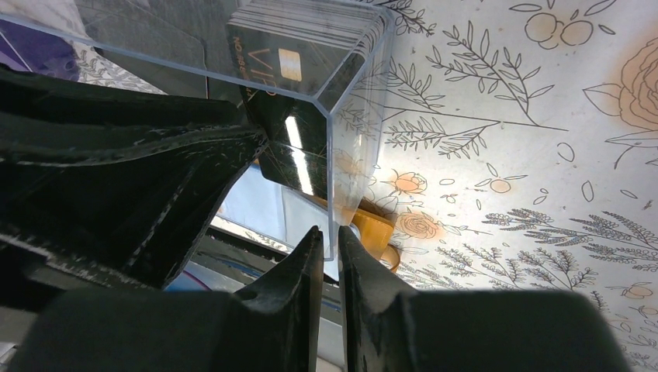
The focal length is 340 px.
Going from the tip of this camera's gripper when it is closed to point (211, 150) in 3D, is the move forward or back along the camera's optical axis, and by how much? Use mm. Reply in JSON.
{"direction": "back", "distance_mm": 18}

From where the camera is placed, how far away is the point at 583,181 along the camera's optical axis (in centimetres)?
14.3

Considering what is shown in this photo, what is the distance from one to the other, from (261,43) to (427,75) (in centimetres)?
6.7

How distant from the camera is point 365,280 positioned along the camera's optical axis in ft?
0.279

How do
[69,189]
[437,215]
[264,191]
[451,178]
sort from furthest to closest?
1. [264,191]
2. [437,215]
3. [451,178]
4. [69,189]

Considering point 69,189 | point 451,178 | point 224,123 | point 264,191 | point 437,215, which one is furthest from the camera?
point 264,191

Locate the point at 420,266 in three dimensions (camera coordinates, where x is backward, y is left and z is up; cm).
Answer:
(-25.3, -6.7, -5.8)

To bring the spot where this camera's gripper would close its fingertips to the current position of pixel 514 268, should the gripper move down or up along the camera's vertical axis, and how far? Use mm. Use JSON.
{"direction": "down", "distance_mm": 31}

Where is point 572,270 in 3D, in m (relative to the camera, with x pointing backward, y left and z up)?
(-0.187, -0.135, -0.046)

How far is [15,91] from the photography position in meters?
0.097

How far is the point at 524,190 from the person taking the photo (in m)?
0.160

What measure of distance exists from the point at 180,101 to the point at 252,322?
120 mm

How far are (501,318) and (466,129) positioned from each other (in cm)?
13.1

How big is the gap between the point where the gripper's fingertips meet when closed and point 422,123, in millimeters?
65

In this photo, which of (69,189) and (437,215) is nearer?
(69,189)

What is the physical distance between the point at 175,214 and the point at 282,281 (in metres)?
0.068

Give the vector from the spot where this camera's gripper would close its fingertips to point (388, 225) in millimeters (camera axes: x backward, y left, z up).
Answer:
(-67, -37, -5)

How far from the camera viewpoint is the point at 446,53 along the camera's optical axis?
5.01 inches

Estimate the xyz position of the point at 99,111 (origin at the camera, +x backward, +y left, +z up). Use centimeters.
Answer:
(-11.4, 8.0, 2.7)

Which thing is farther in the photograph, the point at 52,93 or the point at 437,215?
the point at 437,215

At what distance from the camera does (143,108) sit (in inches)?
4.92

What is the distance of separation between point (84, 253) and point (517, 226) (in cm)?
19.1

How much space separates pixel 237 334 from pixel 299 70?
94mm

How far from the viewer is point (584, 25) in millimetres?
103

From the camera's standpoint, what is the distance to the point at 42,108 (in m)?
0.103

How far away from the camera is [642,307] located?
0.185 m

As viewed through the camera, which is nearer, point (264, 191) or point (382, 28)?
point (382, 28)
